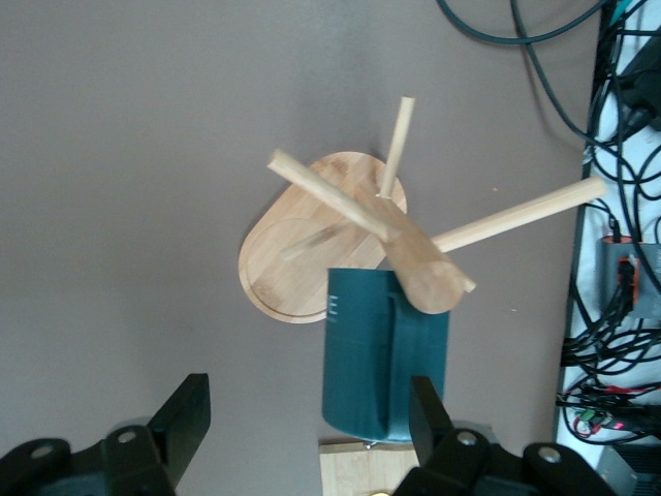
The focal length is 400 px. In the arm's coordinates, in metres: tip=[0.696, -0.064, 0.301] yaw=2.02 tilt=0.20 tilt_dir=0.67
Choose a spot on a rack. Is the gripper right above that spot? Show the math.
Rack: pixel (301, 259)
Spot straight below the gripper: (312, 235)
Gap right in the picture ≈ -0.014 m
Gap up in the picture ≈ -0.030 m
Picture right, in the arm's axes = (cos(yaw), sin(yaw)) = (cos(2.02), sin(2.02)) = (-0.434, 0.901)
Picture up, in the arm's axes = (-sin(yaw), cos(yaw)) = (-0.901, -0.434)
Move = gap right * picture right + gap up * picture up = -0.014 * (-0.434, 0.901) + (-0.030) * (-0.901, -0.434) = (0.033, 0.000) m
New position = tip + move = (0.696, -0.064) + (0.033, 0.000) = (0.729, -0.064) m
Length of the move = sqrt(0.033^2 + 0.000^2) = 0.033 m
Lined up (within 0.02 m)? 0.033 >= 0.02, so no
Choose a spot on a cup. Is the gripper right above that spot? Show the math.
Cup: pixel (382, 352)
Spot straight below the gripper: (312, 235)
Gap right in the picture ≈ 0.039 m
Gap up in the picture ≈ -0.007 m
Picture right, in the arm's axes = (cos(yaw), sin(yaw)) = (cos(2.02), sin(2.02)) = (-0.434, 0.901)
Picture up, in the arm's axes = (-sin(yaw), cos(yaw)) = (-0.901, -0.434)
Move = gap right * picture right + gap up * picture up = 0.039 * (-0.434, 0.901) + (-0.007) * (-0.901, -0.434) = (-0.011, 0.038) m
New position = tip + move = (0.696, -0.064) + (-0.011, 0.038) = (0.685, -0.026) m
Length of the move = sqrt((-0.011)^2 + 0.038^2) = 0.040 m
Lined up (within 0.02 m)? 0.040 >= 0.02, so no
